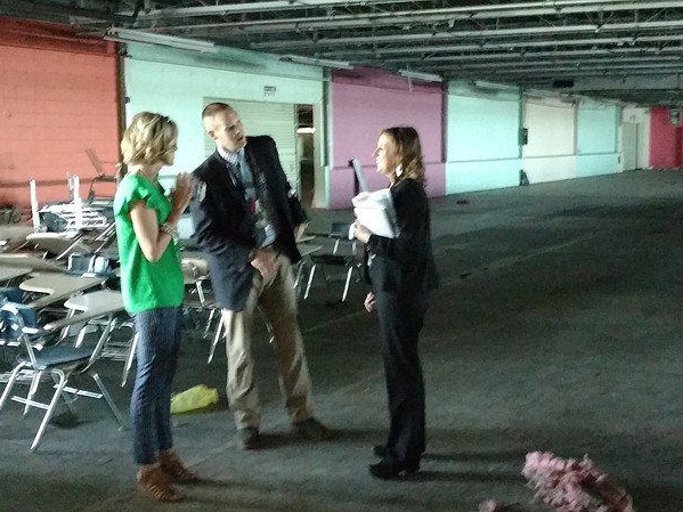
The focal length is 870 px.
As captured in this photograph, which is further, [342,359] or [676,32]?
[676,32]

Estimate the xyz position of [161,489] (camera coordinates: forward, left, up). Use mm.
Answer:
(3632, 743, -966)

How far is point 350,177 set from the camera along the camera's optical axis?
1837cm

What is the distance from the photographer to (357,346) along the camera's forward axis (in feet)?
21.0

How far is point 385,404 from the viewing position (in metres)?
4.94

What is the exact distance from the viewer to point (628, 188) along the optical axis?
24461mm

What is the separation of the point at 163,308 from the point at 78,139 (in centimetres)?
925

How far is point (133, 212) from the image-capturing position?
3404mm

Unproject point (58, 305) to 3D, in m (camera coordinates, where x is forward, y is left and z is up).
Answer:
(5.60, 1.79, -0.31)

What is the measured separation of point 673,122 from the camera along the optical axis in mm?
38015

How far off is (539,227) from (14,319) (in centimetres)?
1113

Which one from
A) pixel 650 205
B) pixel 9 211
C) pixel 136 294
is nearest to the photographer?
pixel 136 294

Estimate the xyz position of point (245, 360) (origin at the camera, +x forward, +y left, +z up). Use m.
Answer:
(4.13, 0.45, -0.49)

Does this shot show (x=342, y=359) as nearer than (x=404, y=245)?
No

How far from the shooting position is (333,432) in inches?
176

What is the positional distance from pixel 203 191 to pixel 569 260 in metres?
7.45

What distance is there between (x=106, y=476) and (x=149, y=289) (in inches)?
39.5

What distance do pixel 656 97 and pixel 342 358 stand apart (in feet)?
92.5

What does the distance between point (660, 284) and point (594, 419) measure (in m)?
4.63

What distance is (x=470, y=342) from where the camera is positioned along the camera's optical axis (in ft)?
21.1

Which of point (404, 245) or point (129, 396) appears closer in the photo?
point (404, 245)

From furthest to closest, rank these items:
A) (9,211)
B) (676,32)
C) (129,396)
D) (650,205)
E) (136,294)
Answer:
(650,205) > (676,32) > (9,211) > (129,396) > (136,294)

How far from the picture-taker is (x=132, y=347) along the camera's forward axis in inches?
208
